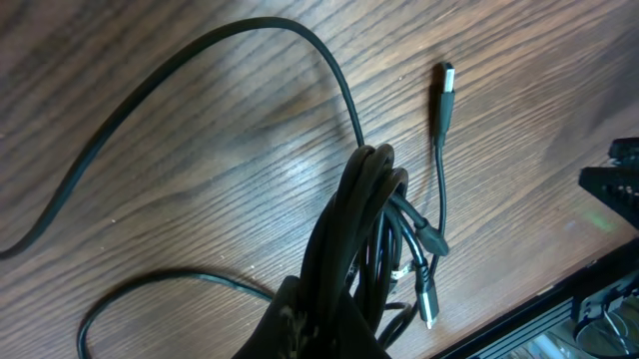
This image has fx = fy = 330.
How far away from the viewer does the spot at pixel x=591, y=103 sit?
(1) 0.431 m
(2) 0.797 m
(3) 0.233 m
3
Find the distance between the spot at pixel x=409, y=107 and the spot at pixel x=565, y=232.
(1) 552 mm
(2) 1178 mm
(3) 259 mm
3
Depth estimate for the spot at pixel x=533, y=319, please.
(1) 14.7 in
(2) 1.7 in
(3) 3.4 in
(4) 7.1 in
1
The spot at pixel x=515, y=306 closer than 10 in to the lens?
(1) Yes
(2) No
2
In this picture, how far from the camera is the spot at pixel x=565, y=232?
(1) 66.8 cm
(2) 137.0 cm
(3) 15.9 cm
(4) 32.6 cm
4
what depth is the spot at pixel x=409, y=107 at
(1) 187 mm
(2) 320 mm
1
